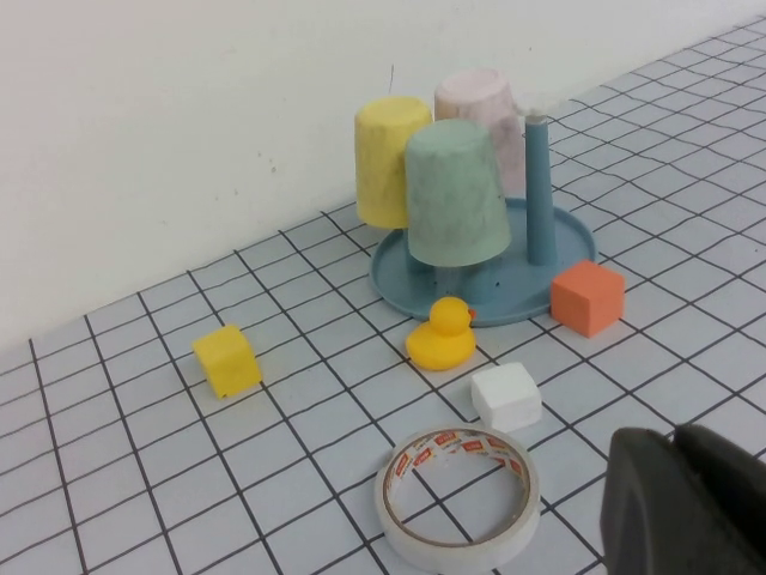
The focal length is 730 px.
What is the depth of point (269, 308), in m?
0.614
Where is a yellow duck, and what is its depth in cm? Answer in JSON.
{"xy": [439, 344], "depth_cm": 50.2}
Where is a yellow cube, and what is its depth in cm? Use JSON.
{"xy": [224, 352], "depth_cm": 51.3}
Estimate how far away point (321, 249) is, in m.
0.680
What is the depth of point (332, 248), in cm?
67.9
